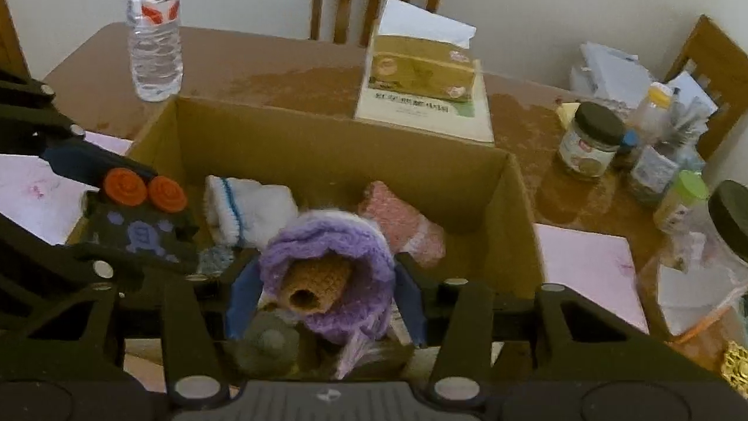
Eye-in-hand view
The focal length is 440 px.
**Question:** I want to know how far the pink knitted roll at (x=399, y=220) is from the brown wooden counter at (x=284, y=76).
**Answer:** approx 12.5 inches

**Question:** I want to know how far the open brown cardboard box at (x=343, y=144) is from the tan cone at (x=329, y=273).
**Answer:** approx 9.1 inches

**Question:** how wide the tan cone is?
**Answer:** I'd estimate 0.7 inches.

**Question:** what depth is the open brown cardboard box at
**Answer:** Close to 13.9 inches.

